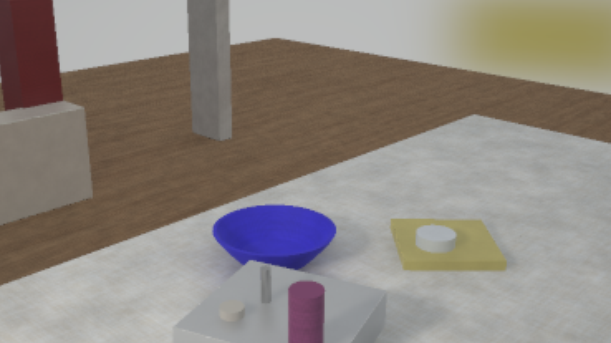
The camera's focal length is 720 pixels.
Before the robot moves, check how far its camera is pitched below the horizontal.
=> 20 degrees
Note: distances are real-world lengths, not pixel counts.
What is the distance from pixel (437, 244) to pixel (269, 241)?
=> 18.4 cm
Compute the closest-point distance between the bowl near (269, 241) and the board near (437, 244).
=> 7.2 cm
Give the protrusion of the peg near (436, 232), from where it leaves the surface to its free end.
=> 1.3 cm
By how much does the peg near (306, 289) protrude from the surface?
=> 4.9 cm
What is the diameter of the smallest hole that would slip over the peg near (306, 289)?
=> 2.7 cm
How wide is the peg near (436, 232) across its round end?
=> 4.2 cm
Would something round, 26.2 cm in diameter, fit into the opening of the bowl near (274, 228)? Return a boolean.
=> False
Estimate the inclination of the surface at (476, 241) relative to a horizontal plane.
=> 0 degrees
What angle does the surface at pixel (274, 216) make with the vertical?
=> 37 degrees
